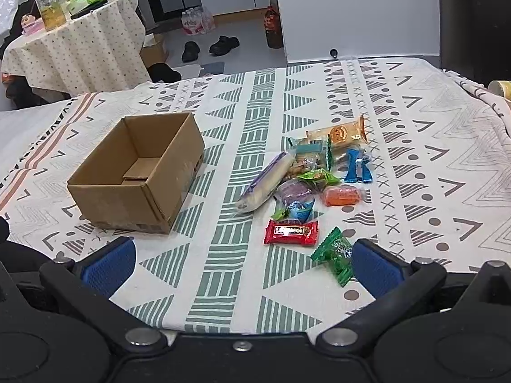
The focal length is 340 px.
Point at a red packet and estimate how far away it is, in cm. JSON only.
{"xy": [278, 233], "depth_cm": 43.4}
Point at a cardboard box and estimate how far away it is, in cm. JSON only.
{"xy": [133, 152], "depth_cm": 65.0}
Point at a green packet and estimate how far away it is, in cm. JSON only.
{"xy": [334, 251], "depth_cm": 37.2}
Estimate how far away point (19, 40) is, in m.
1.11
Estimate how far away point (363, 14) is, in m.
1.57
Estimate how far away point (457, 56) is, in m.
0.71
